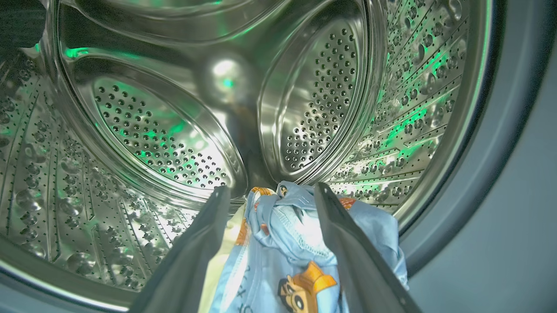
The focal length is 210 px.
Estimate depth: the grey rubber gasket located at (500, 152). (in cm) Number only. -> 10.4
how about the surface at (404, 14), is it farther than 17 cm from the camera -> yes
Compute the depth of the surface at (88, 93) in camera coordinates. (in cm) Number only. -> 34.0
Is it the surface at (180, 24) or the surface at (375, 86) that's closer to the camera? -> surface at (180, 24)
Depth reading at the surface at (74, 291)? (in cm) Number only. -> 14.5
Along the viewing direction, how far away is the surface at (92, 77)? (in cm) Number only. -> 32.9
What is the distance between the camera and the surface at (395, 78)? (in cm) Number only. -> 33.1
